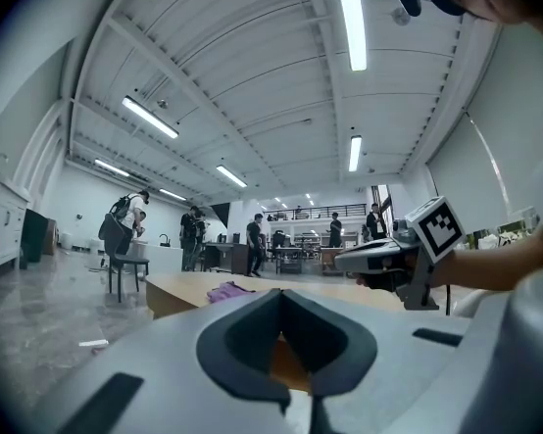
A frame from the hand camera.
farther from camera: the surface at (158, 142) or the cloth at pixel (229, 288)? surface at (158, 142)
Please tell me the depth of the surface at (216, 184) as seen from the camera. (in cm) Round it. 482
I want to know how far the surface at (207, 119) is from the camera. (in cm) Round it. 236
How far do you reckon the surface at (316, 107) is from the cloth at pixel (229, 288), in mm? 2748
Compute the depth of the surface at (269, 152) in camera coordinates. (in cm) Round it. 333
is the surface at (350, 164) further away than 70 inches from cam yes
